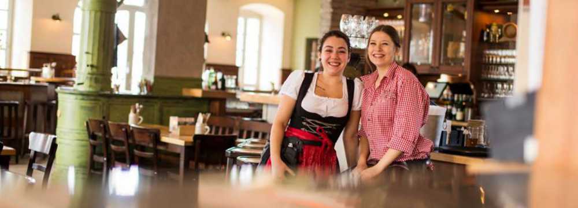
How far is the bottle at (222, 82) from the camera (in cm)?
988.3
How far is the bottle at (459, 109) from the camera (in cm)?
979.7
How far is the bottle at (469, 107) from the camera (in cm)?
988.3
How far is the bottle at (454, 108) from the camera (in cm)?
993.0
